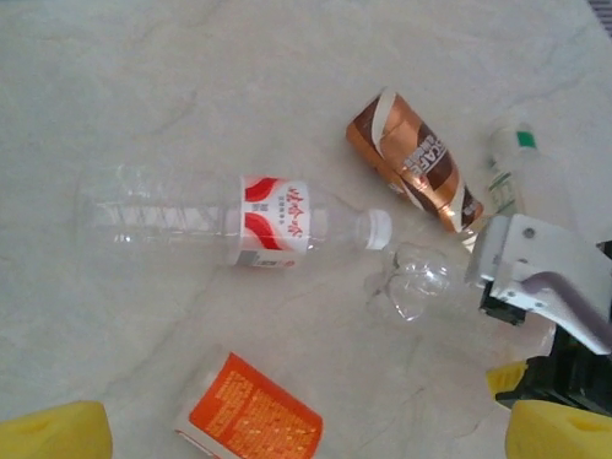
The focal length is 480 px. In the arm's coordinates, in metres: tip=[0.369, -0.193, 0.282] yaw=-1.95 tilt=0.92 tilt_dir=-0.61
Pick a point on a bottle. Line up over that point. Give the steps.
Bottle: pixel (236, 414)
Where the gripper would land: (201, 451)
Offset right in the picture ≈ 0.018 m
Offset up in the picture ≈ 0.020 m
Picture right, in the arm's axes = (cos(yaw), sin(yaw)) = (cos(-1.95), sin(-1.95)) = (-0.370, -0.929)
Picture up, in the arm's axes = (-sin(yaw), cos(yaw)) = (0.929, -0.370)
Move = offset right * picture right + offset up * picture up = 0.018 * (-0.370, -0.929) + 0.020 * (0.929, -0.370) = (0.012, -0.024) m
Target = tip + move = (0.369, -0.193) + (0.012, -0.024) = (0.381, -0.217) m
Length of the move = sqrt(0.012^2 + (-0.024)^2) = 0.027 m
Lined up already (within 0.02 m)? 0.027 >= 0.02, so no
